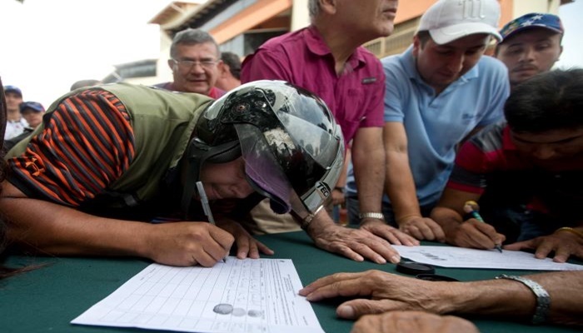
Input: quick check: the black motorcycle helmet at pixel [271, 145] or the blue and red cap at pixel [532, 23] closer to cam?
Output: the black motorcycle helmet
Input: Compare the depth of the ballpoint pen at pixel [206, 206] and the light blue polo shirt at pixel [438, 116]; which is closer to the camera?
Output: the ballpoint pen
Input: Given the wristwatch at pixel [539, 295] and the eyeglasses, return the one closer to the camera.
Output: the wristwatch
Input: Measure how far the eyeglasses at pixel [192, 62] and the black motorcycle helmet at pixel [271, 145] are from each other.
Output: 1.1 m
Input: Would you say the black motorcycle helmet at pixel [271, 145] is wider than 0.43 m?
Output: no
